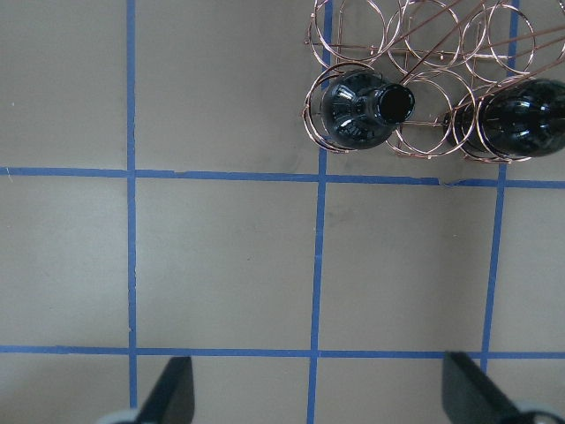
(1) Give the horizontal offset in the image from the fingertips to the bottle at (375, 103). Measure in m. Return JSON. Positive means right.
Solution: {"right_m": 0.048}
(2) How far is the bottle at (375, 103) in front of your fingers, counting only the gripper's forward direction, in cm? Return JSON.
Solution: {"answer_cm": 12.3}
